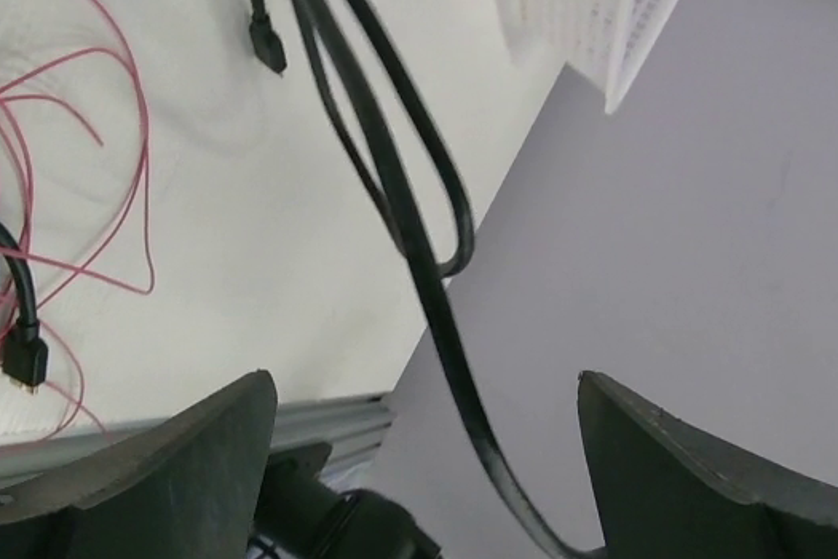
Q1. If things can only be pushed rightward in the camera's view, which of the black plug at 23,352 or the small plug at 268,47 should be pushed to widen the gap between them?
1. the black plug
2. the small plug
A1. 2

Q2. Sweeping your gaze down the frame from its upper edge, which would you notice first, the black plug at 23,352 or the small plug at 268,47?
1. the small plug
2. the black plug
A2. 1

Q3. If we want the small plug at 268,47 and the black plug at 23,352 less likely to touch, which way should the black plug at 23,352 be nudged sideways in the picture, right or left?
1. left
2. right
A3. 1

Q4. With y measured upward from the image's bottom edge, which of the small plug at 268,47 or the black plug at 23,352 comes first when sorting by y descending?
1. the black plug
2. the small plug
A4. 2

